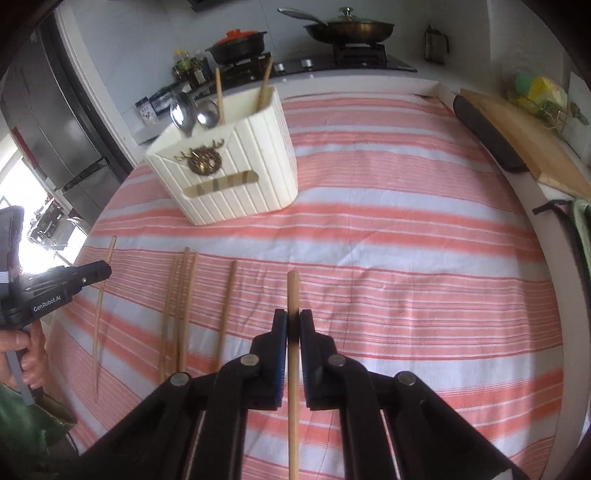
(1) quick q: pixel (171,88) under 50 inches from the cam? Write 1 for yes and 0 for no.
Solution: 1
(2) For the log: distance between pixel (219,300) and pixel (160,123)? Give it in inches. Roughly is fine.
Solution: 29 inches
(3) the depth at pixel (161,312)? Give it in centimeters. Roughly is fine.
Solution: 23 centimeters
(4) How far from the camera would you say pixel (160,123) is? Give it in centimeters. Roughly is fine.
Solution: 60 centimeters
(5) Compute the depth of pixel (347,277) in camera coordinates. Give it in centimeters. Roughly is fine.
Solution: 21 centimeters
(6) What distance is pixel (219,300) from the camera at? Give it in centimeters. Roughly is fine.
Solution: 23 centimeters
